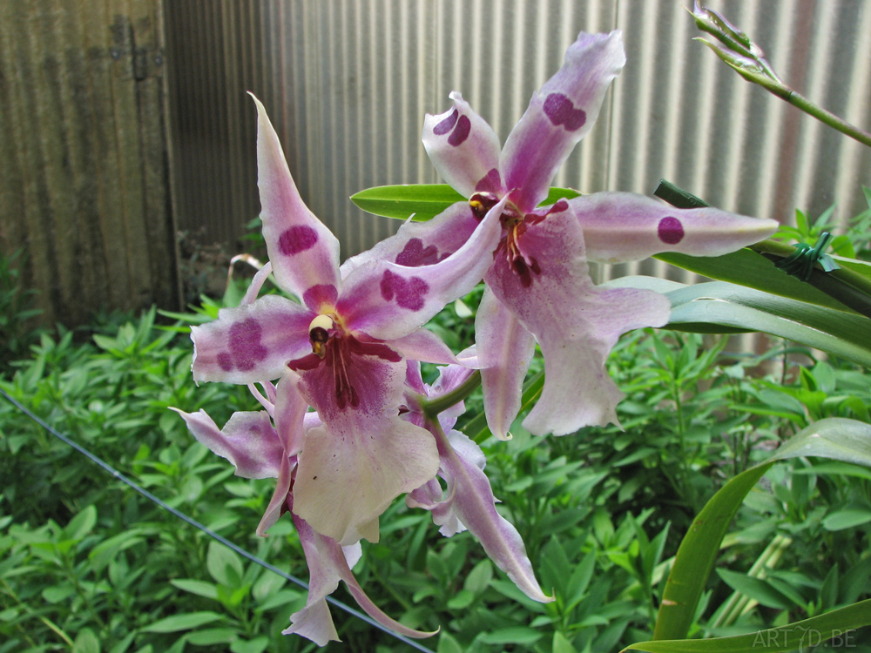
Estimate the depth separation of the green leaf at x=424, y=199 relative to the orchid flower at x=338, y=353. 2.8 inches farther.
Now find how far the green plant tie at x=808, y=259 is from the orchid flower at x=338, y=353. Just about 4.6 inches.
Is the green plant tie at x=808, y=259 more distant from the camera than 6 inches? yes
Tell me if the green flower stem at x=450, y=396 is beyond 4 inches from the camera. yes
